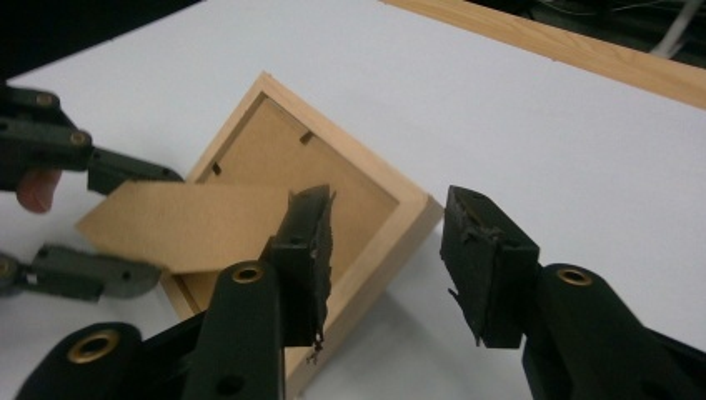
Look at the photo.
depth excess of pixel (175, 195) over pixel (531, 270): 0.088 m
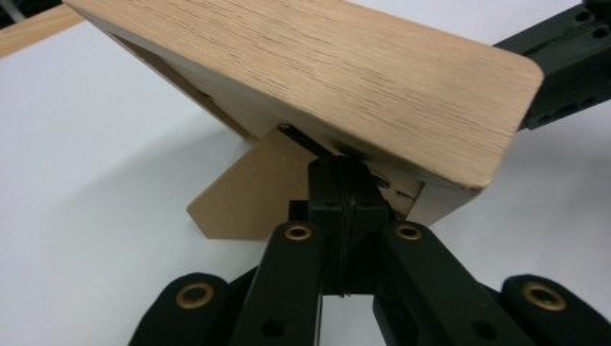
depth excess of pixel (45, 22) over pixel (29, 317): 0.178 m
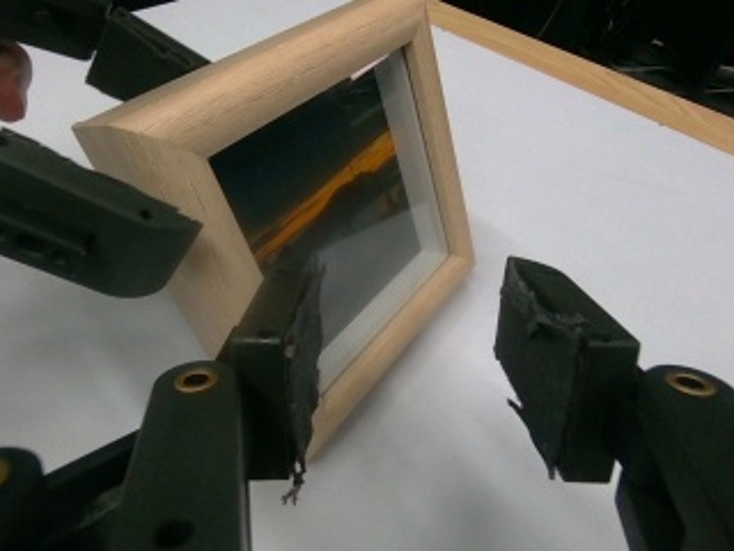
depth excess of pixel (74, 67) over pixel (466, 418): 0.173 m
